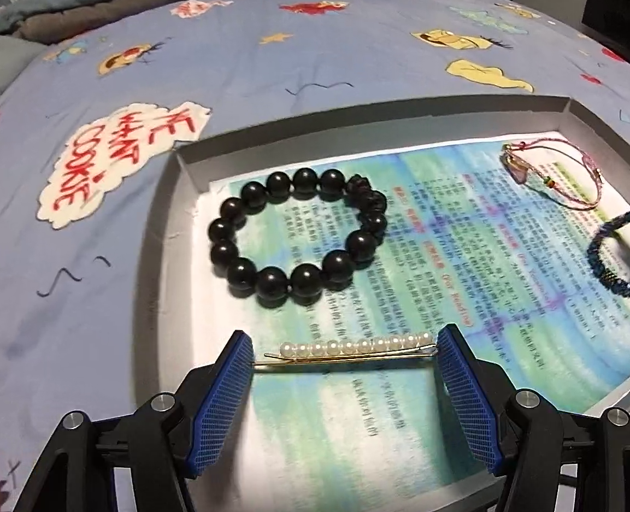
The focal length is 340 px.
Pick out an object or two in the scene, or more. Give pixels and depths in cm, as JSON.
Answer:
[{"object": "tray", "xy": [172, 237], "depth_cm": 15.3}]

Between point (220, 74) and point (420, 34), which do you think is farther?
point (420, 34)

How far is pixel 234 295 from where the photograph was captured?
0.148 m

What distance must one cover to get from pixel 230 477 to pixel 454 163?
0.203 metres

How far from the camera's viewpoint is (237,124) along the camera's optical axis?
23.4cm

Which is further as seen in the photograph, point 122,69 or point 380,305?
point 122,69

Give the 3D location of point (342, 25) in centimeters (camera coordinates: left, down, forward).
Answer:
(-3.3, -33.1, 40.1)

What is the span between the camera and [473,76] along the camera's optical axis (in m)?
0.278

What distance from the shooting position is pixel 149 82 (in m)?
0.311

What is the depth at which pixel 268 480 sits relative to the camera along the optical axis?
99 millimetres

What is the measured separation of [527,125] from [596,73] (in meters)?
0.375

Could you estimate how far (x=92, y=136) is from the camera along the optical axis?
0.804ft

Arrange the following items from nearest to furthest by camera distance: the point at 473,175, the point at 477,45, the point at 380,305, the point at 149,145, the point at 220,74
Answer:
the point at 380,305 → the point at 473,175 → the point at 149,145 → the point at 220,74 → the point at 477,45

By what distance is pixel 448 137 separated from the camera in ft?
0.660

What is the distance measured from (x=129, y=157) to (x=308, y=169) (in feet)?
0.478

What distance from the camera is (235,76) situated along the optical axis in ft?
0.965

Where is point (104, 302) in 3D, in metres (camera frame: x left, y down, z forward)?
(0.108, 0.024, 0.147)

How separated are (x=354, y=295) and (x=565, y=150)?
0.672ft
